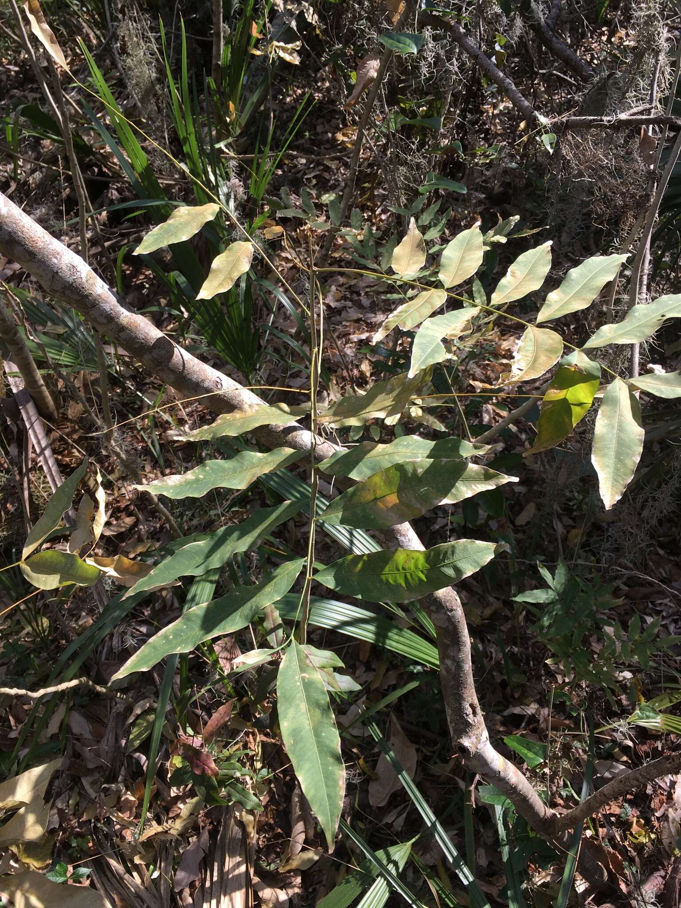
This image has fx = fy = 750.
(1) Estimate depth: the dry brown leaf at 387,770. Spell it out.
Solution: eighty-one centimetres
(2) Distance from camera to the slender green stem at 313,426: does it exceed 79 centimetres?
Solution: no
(3) camera to the fallen tree branch at 483,64 distance pls
Spell it out.
Solution: eighty-two centimetres
